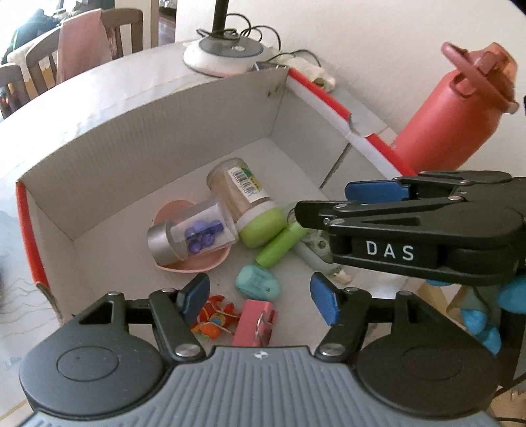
How long do you think the small bottle near (258, 218) is? Reply in plain English.
It comes to about 82 mm.
Give me the width of the small bottle near (258, 218), please. Reply in plain English.
About 34 mm, judging by the image.
Measure the small bottle near (258, 218) to the red bottle near (428, 140), straight line. Reply in plain English.
Just about 231 mm.
